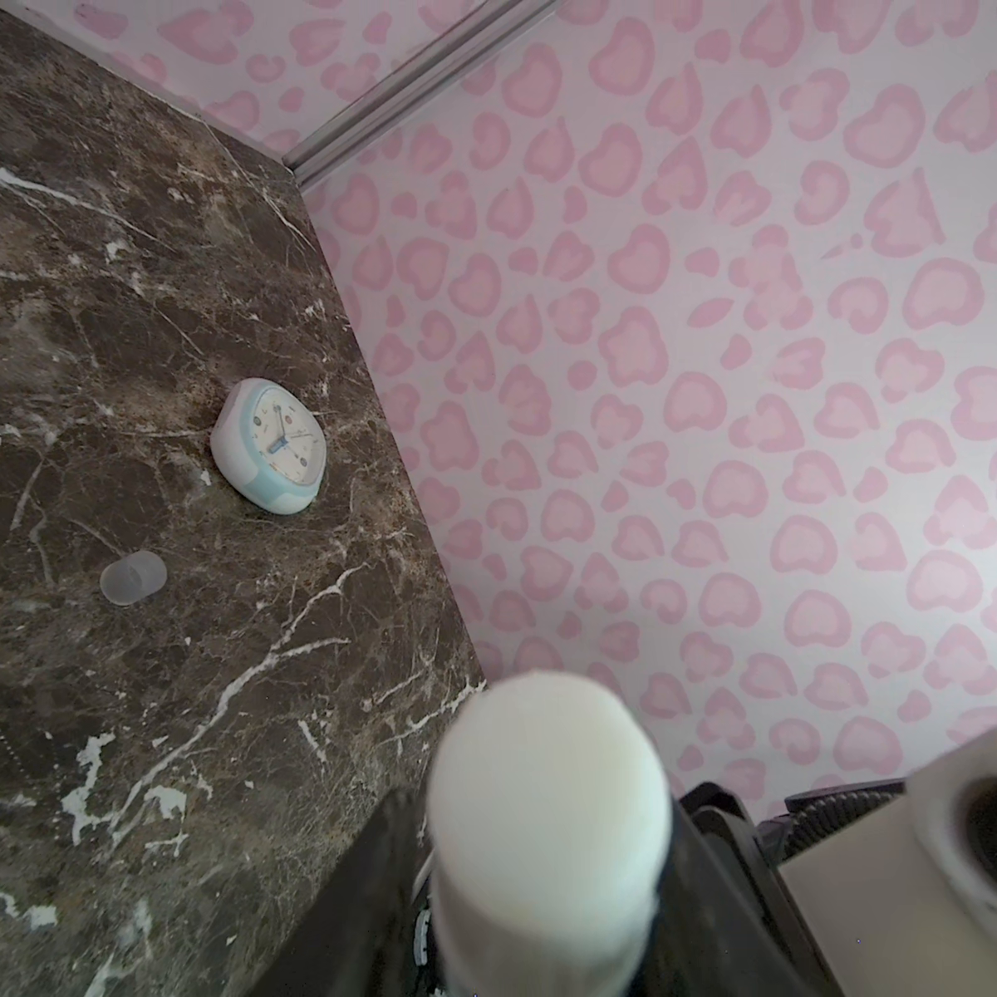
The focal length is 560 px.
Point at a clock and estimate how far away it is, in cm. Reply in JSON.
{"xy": [271, 451], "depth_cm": 44.5}
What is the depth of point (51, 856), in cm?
27.4
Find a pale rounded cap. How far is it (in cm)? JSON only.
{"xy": [525, 742], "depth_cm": 7.2}
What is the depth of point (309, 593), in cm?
48.8
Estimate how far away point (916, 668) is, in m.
0.637
